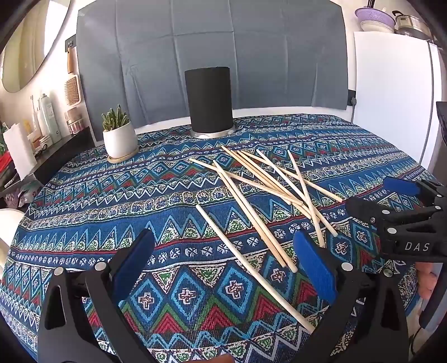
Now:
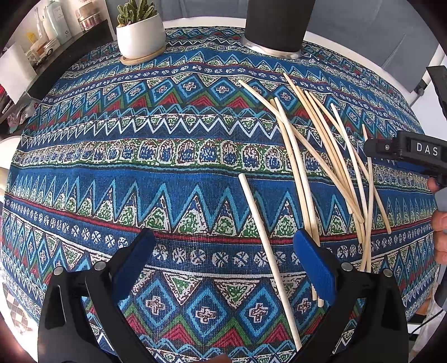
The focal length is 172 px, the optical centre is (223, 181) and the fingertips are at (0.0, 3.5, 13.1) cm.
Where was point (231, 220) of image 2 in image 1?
[194, 229]
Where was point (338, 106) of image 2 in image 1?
[266, 150]
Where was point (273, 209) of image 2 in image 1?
[223, 218]
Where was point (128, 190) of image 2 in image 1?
[125, 230]
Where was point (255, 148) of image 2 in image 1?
[205, 191]
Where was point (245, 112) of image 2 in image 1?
[196, 175]
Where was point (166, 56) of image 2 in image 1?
[140, 155]
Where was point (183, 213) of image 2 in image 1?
[162, 232]
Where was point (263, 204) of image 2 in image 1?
[215, 217]
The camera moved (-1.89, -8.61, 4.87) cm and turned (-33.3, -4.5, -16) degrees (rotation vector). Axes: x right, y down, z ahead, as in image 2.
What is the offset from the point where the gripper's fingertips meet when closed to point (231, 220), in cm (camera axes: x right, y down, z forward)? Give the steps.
Same point in image 1: (194, 229)
Lens distortion: small
With the camera's turn undone = (194, 229) rotated by (33.3, 4.5, 16) degrees = (210, 119)
Disparity in y = 119 − 220 = -101 px
Pixels from centre = 119 − 181 = -62 px
Depth = (focal length × move down − pixels from centre × move ahead) / disparity = (172 × (-8.61) − (-62) × 4.87) / (-101) = (-1480.92 − (-301.94)) / (-101) = -1178.98 / (-101) = 11.7 cm
Right of the camera = (x − centre x) × depth / focal length = (231 − 223) × 11.7 / 172 = 0.5 cm
Down from the camera = (y − centre y) × depth / focal length = (220 − 181) × 11.7 / 172 = 2.7 cm
Offset = (right, down, depth) − fingertips = (0.5, 2.7, 11.7) − (0.0, 3.5, 13.1) = (0.5, -0.8, -1.4) cm
Between the fingers? maybe
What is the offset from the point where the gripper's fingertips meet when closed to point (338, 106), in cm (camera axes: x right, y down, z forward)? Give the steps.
Same point in image 1: (266, 150)
Lens distortion: too large to triangulate
Depth ≈ 17.7 cm
Right of the camera ≈ 15.6 cm
Down from the camera ≈ -10.1 cm
Offset = (right, down, depth) − fingertips = (15.6, -10.1, 17.7) − (0.0, 3.5, 13.1) = (15.6, -13.6, 4.6) cm
Between the fingers? no
